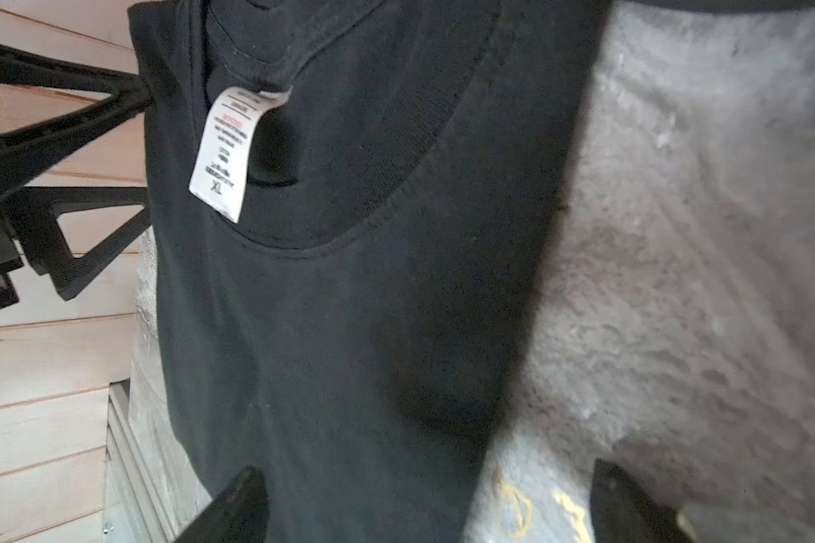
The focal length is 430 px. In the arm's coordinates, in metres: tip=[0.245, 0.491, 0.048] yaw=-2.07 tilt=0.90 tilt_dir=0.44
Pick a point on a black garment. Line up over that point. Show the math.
Black garment: pixel (339, 310)
Spot straight below the gripper: (485, 453)
Error right in the image ≈ -0.044 m
Error up in the image ≈ 0.032 m
Image right, in the arm's axes = (cos(yaw), sin(yaw)) = (cos(-2.07), sin(-2.07)) = (-0.479, -0.878)
Image up, in the arm's axes = (-sin(yaw), cos(yaw)) = (0.878, -0.479)
Move = error right · image right + error up · image up = -0.044 · (-0.479, -0.878) + 0.032 · (0.878, -0.479) = (0.049, 0.023) m
Target = tip + move = (0.245, 0.491) + (0.049, 0.023) = (0.294, 0.514) m
Length of the move = √(0.049² + 0.023²) = 0.054 m
Lined up before the move (within 0.02 m)? 0.054 ≥ 0.02, so no
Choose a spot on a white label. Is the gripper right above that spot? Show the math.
White label: pixel (221, 167)
Spot straight below the gripper: (485, 453)
Error right in the image ≈ -0.081 m
Error up in the image ≈ 0.075 m
Image right, in the arm's axes = (cos(yaw), sin(yaw)) = (cos(-2.07), sin(-2.07)) = (-0.479, -0.878)
Image up, in the arm's axes = (-sin(yaw), cos(yaw)) = (0.878, -0.479)
Move = error right · image right + error up · image up = -0.081 · (-0.479, -0.878) + 0.075 · (0.878, -0.479) = (0.105, 0.035) m
Target = tip + move = (0.245, 0.491) + (0.105, 0.035) = (0.350, 0.526) m
Length of the move = √(0.105² + 0.035²) = 0.111 m
Lined up (within 0.02 m)? 0.111 ≥ 0.02, so no
